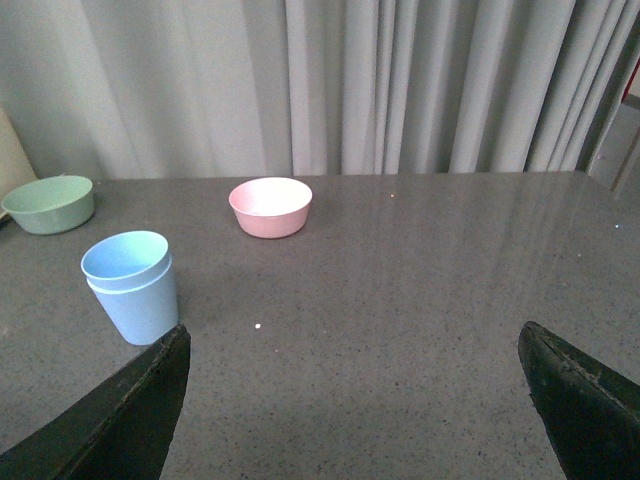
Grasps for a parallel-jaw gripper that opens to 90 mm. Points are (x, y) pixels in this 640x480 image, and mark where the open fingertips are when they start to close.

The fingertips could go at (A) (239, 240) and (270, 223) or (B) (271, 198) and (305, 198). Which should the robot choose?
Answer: A

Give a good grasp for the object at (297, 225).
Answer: [[221, 211], [258, 212]]

